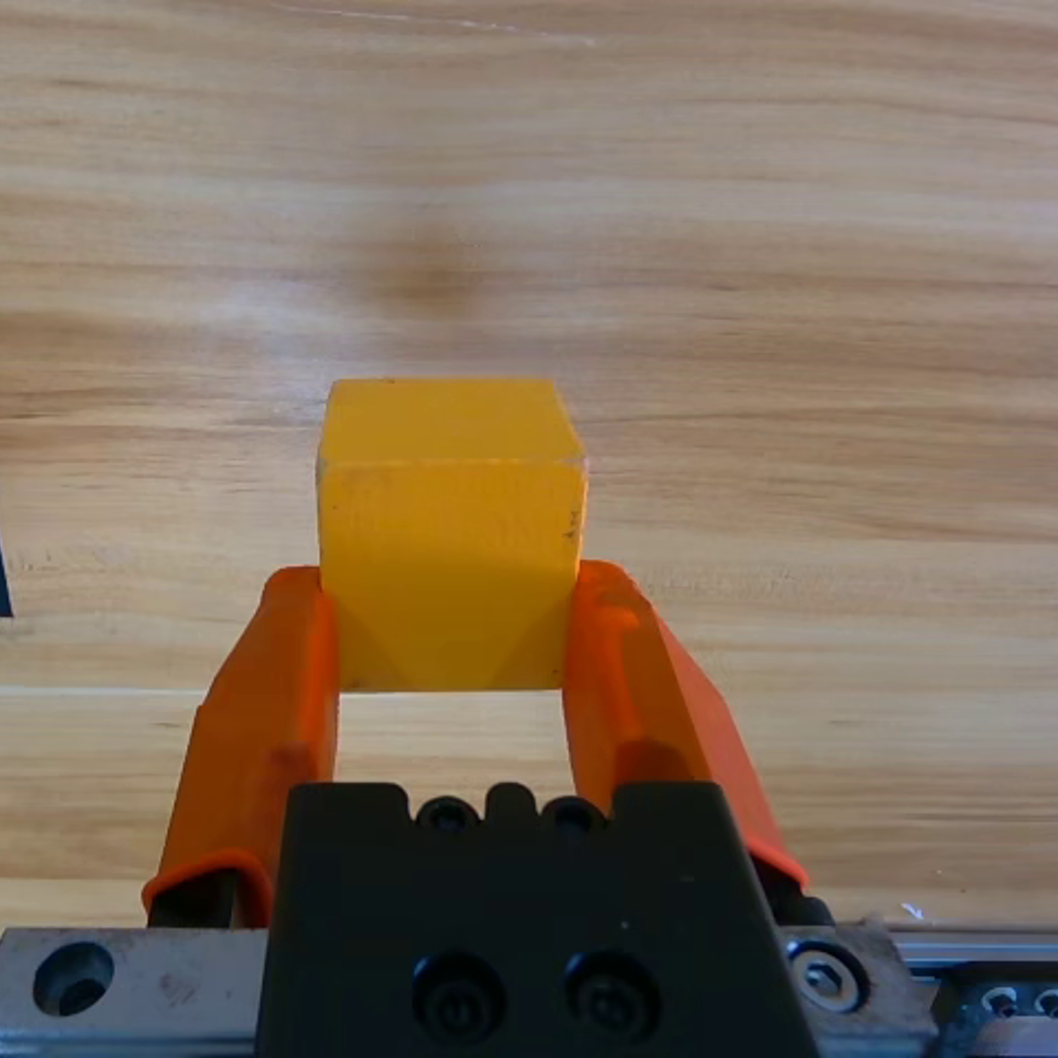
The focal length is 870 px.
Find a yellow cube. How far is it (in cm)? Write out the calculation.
Location: (452, 483)
Endpoints: (320, 534), (580, 534)
Span in the image = 580 − 320 = 260 px
Physical span ≈ 3.8 cm
Distance = focal length × physical span / span in the image = 870 × 3.8 / 260 = 12.7 cm
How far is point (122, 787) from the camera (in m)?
0.312
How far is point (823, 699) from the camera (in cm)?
29.8
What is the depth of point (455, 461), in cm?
12.1
